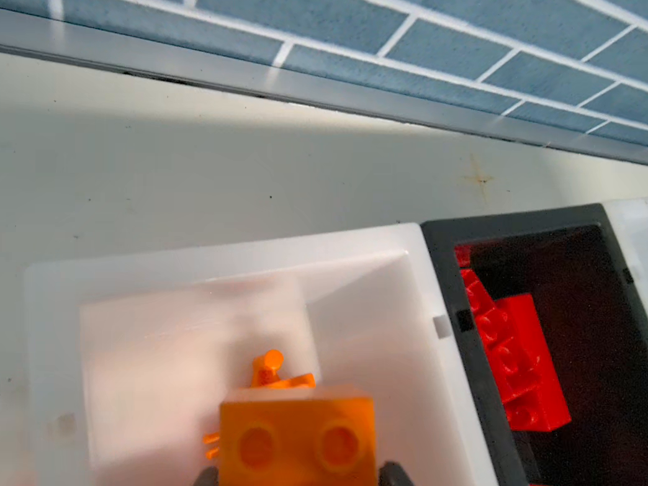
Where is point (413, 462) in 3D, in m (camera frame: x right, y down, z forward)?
(0.031, 0.074, 0.153)

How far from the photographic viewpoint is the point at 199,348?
0.579ft

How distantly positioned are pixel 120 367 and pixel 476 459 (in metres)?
0.131

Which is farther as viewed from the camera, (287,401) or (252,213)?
(252,213)

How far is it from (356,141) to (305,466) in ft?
0.666

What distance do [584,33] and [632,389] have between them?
21.6 cm

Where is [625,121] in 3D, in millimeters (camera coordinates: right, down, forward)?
(292, -111, 423)

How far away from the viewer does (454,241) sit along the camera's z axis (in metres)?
0.156

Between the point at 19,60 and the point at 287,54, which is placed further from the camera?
the point at 287,54

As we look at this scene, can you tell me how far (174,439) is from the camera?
16.3 cm

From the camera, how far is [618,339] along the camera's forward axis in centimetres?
20.7

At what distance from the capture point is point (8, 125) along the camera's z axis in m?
0.168

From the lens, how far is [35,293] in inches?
3.54

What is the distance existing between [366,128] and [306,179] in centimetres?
6.1

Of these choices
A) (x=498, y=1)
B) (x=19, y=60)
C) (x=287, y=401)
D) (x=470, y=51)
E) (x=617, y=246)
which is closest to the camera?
(x=287, y=401)

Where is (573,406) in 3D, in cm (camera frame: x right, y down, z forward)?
(12.9, 8.0, 22.7)

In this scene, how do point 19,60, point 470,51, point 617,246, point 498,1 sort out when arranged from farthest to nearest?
point 470,51
point 498,1
point 617,246
point 19,60

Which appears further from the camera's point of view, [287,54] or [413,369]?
[287,54]

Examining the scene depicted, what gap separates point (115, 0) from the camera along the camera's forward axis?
204 mm

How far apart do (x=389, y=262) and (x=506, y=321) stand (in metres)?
0.110

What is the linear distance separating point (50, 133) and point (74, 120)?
0.012m

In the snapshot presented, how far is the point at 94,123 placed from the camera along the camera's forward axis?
0.185m

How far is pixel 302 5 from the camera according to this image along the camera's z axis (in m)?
0.227
